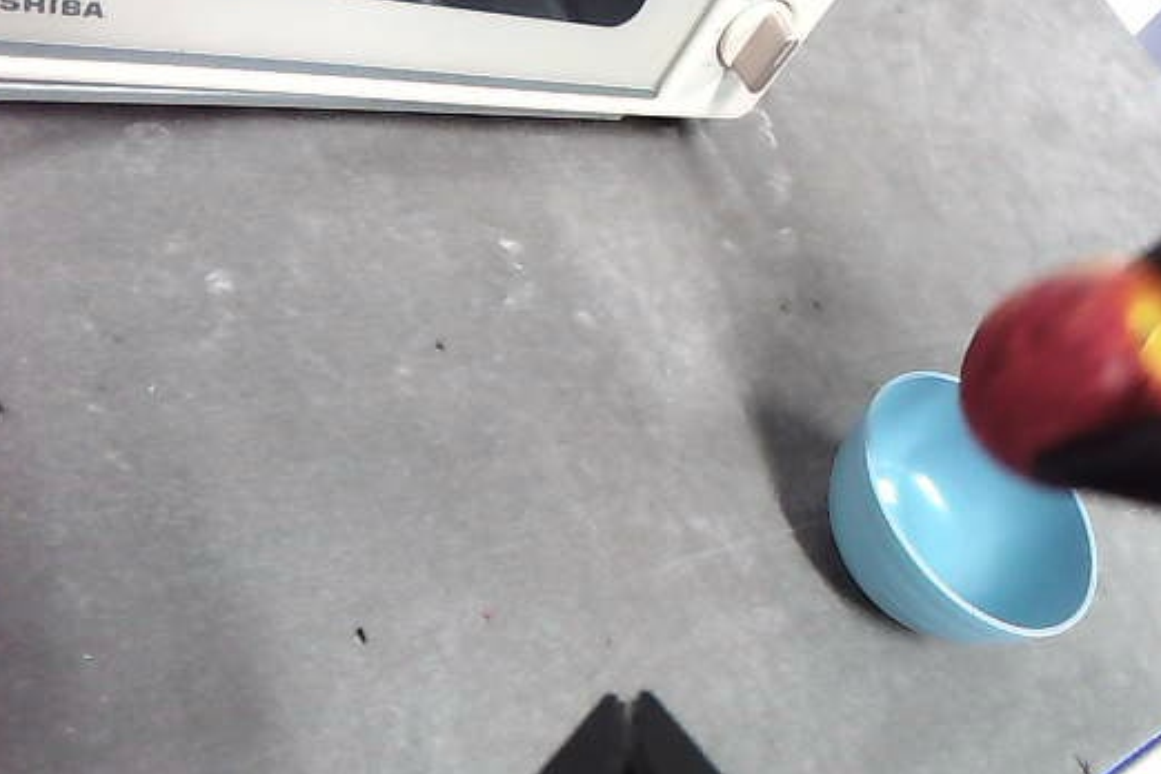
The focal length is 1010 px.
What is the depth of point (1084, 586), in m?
0.41
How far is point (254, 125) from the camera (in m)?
0.40
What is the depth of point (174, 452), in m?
0.32
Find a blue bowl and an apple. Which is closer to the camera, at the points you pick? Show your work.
Blue bowl: pixel (973, 552), depth ~ 46.2 cm
Apple: pixel (1086, 352), depth ~ 29.2 cm
Depths: 29.2 < 46.2
Answer: apple
